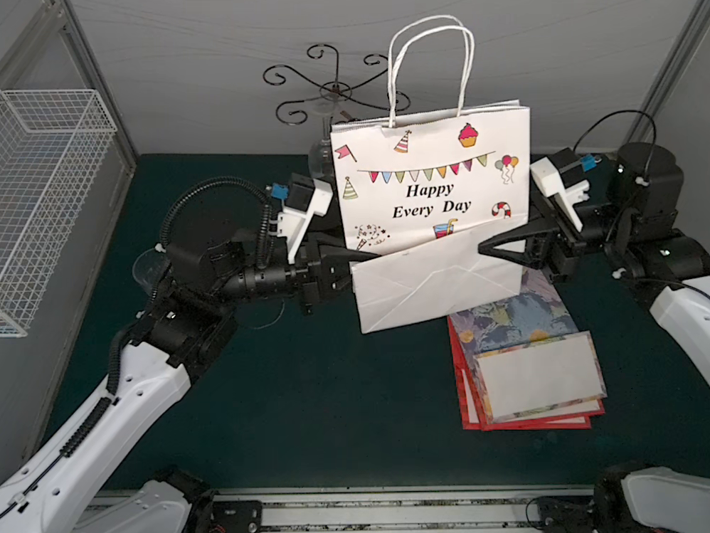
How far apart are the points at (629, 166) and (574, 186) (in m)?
0.065
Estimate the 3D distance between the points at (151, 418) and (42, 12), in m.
0.788
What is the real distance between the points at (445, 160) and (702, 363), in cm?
31.3
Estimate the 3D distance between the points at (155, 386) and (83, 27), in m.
0.801
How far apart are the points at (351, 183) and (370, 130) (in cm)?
6.6
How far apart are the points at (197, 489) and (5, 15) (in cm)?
78.2
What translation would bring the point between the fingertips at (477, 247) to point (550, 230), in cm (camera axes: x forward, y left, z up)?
-1.7, -7.8, 2.1
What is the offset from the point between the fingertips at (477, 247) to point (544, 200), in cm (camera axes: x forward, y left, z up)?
0.7, -8.0, 5.5
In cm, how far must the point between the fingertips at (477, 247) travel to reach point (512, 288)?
10.0
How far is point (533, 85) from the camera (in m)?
1.106
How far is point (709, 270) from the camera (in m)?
0.530
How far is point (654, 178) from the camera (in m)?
0.529
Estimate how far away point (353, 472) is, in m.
0.794
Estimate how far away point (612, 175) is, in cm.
58.4
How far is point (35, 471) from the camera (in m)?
0.422
